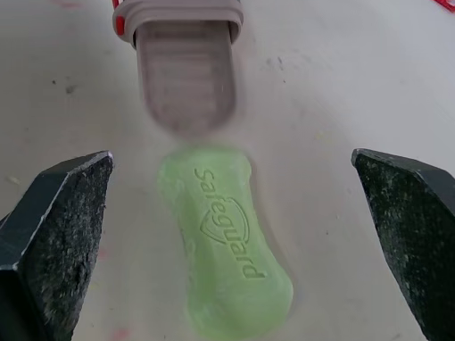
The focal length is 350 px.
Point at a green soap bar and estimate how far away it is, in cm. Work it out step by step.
Pixel: (222, 239)
Endpoints: (206, 148), (249, 337)
Apparent size = √((249 - 206)² + (337 - 148)²) = 194 px
Actual size ≈ 8.8 cm
Distance = focal length × actual size / apparent size = 350 × 8.8 / 194 = 15.9 cm
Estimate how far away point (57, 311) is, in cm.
6.6
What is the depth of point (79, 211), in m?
0.077
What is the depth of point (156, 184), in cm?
18.5
